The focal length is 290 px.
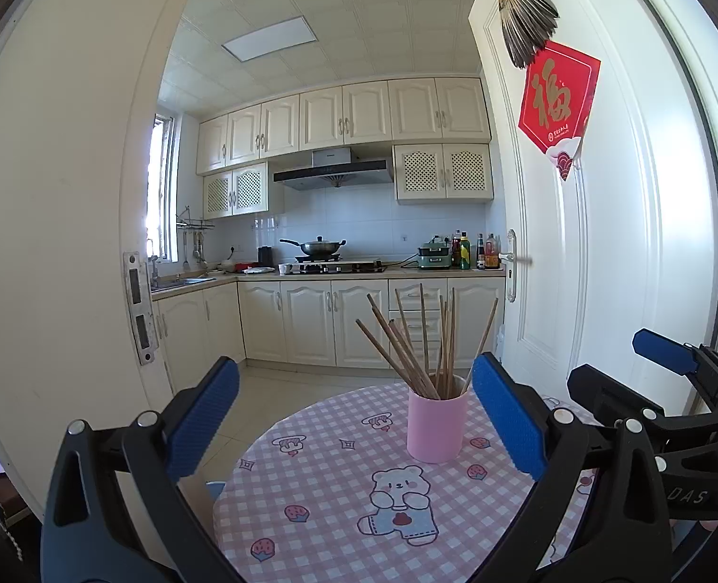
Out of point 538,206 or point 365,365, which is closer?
point 538,206

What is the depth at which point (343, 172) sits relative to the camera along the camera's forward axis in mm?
2019

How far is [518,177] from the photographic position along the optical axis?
31.57 inches

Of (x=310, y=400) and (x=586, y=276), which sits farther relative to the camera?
(x=310, y=400)

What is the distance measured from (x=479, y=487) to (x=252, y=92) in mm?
2766

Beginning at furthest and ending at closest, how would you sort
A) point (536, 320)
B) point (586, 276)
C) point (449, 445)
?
point (536, 320) > point (586, 276) > point (449, 445)

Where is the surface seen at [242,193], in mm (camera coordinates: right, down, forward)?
(-1044, -870, 2373)

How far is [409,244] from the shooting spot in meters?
2.437

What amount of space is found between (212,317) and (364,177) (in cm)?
156.0

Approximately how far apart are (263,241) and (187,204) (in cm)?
83.2

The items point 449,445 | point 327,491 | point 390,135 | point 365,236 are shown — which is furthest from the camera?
point 365,236

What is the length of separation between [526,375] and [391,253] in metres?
1.793

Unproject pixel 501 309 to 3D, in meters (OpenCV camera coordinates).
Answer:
(0.983, 0.136, 1.850)

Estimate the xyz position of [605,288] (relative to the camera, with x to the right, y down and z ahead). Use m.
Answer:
(0.520, 0.005, 0.453)

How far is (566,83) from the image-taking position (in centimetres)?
41.5

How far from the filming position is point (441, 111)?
1838mm

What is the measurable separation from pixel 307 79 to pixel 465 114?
1275 mm

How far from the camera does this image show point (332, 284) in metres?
2.066

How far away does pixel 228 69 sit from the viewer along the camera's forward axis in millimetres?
1524

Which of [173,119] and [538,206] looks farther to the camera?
[173,119]

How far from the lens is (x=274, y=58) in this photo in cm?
150.2

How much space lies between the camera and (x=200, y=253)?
96.96 inches

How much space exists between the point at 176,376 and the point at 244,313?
0.855 metres
